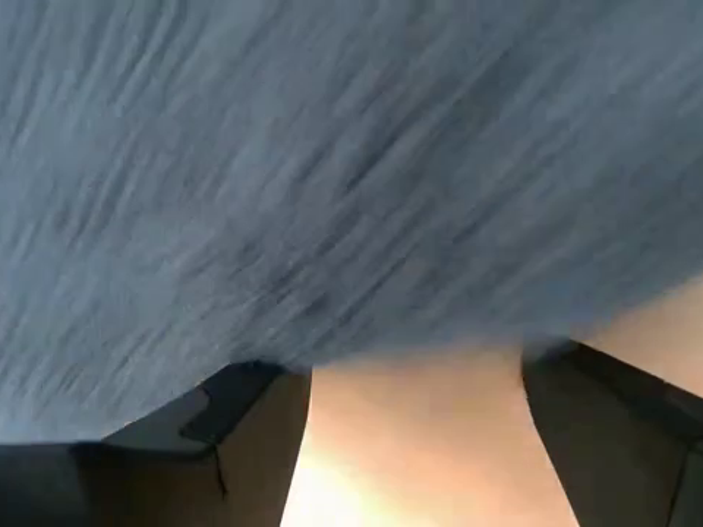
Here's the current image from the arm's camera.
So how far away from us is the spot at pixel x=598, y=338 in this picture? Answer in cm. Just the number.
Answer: 9.4
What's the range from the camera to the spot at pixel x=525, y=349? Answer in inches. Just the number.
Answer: 3.7
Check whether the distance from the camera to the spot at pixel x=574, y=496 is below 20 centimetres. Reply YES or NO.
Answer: YES
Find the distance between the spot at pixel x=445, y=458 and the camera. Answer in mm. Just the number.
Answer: 108
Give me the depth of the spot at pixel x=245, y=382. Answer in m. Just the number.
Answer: 0.075
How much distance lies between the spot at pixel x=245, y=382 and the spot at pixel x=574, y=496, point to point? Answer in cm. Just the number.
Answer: 6.1
